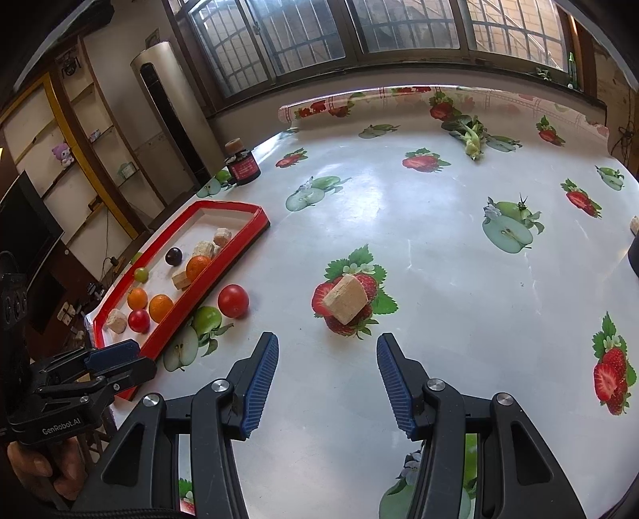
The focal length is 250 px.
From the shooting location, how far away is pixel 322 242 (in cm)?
26.8

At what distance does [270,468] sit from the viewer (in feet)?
0.44

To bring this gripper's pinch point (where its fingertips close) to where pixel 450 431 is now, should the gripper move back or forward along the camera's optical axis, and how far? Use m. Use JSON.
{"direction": "back", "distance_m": 0.076}

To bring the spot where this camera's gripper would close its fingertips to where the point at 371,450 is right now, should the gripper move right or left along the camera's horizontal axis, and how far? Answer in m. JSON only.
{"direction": "right", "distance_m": 0.028}

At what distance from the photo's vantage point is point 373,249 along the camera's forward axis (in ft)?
0.79

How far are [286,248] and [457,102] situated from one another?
514mm

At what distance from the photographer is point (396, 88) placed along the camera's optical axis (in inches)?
15.88

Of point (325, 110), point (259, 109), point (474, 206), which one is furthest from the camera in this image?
point (259, 109)

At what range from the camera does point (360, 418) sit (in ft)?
0.48

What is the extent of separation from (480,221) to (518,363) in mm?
156

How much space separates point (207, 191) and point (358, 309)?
1.448 feet

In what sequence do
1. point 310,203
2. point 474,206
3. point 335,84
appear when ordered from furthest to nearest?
point 335,84
point 310,203
point 474,206

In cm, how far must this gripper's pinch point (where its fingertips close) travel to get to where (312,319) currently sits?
8.1

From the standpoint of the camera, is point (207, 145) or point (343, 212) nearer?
point (343, 212)

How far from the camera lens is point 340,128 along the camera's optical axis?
0.53m

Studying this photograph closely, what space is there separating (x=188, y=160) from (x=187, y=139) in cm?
19.2

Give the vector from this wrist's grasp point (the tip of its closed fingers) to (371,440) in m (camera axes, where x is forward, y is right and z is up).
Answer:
(0.004, 0.029, -0.072)

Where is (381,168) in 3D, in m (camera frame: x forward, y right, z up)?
(0.343, 0.085, 0.162)

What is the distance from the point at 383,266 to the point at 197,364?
0.674 feet

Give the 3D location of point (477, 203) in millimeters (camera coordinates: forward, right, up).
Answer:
(242, 179, 85)

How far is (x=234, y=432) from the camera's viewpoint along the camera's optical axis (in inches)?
2.44

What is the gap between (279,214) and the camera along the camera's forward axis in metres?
0.33

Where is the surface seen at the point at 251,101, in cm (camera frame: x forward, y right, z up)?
(143.1, -55.5, 128.6)

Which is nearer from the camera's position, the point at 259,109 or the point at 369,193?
the point at 369,193

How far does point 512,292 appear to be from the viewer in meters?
0.17

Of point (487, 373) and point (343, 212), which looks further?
point (343, 212)

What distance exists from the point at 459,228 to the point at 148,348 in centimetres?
35.1
